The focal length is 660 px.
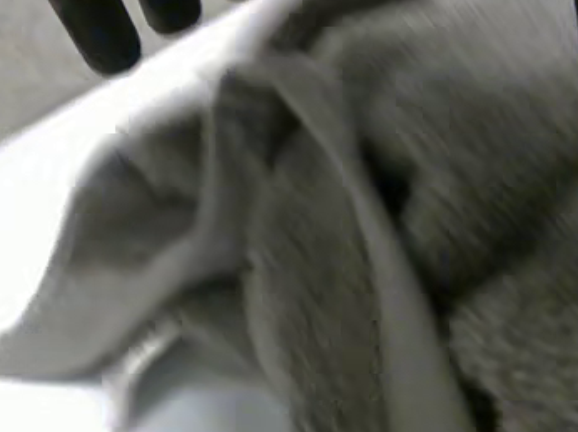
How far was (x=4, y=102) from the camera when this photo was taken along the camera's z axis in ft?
2.077

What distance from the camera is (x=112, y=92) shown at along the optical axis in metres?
0.641

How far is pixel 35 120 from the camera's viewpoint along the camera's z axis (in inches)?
25.69

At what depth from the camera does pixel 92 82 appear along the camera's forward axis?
675 mm

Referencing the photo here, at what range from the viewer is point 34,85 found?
2.118 ft
